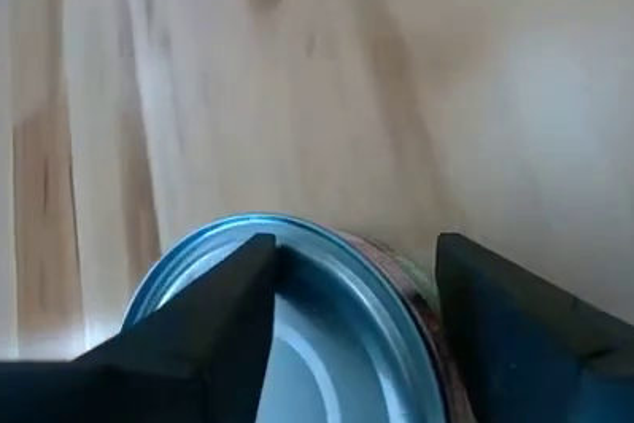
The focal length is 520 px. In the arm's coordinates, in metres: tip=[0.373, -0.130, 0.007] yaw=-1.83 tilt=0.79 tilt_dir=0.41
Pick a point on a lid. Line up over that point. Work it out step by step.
Lid: pixel (313, 357)
Going straight down, the gripper lands at: (364, 259)
Gap right in the picture ≈ -0.007 m
Gap up in the picture ≈ -0.018 m
Picture right, in the arm's axes = (cos(yaw), sin(yaw)) = (cos(-1.83), sin(-1.83)) = (-0.256, -0.967)
Picture up, in the arm's axes = (-sin(yaw), cos(yaw)) = (0.967, -0.256)
Move = gap right · picture right + gap up · picture up = -0.007 · (-0.256, -0.967) + (-0.018) · (0.967, -0.256) = (-0.016, 0.011) m
Goal = tip + move = (0.373, -0.130) + (-0.016, 0.011) = (0.357, -0.119) m
Distance to move = √((-0.016)² + 0.011²) = 0.019 m
Lined up before the move (within 0.02 m)? 0.019 < 0.02, so yes
